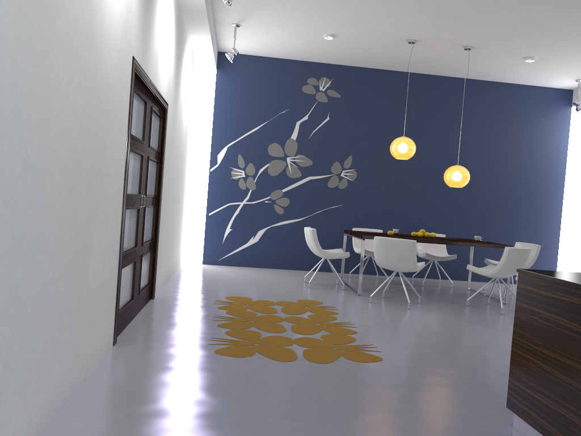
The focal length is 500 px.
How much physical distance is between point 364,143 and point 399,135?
63cm

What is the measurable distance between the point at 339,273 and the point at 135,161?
199 inches

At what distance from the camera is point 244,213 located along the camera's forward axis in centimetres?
836

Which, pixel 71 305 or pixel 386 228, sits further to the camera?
pixel 386 228

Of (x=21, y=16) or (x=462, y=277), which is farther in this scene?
(x=462, y=277)

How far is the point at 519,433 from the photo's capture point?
2.64 meters

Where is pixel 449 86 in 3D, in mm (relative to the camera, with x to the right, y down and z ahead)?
(2736, -2268, 8650)

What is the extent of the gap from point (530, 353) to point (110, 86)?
2.78 meters

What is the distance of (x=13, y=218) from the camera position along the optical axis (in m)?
1.85

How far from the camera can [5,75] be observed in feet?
5.59

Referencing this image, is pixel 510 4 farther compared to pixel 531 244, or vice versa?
pixel 531 244

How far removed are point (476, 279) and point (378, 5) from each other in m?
5.11

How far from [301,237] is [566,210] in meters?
4.99

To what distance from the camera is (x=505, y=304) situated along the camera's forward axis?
263 inches

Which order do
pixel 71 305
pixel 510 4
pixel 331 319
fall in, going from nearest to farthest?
1. pixel 71 305
2. pixel 331 319
3. pixel 510 4

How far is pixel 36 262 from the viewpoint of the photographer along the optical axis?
82.1 inches

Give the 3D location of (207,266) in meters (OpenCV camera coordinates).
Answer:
(-1.34, 0.78, 8.12)

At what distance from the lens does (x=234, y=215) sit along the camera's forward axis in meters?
8.35

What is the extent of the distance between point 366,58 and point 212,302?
4.77 meters

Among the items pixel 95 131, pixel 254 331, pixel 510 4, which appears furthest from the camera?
pixel 510 4

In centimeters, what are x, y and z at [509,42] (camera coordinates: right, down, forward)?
(296, -236, 678)

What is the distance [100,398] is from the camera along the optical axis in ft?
8.76

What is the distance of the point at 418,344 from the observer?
4.29 meters
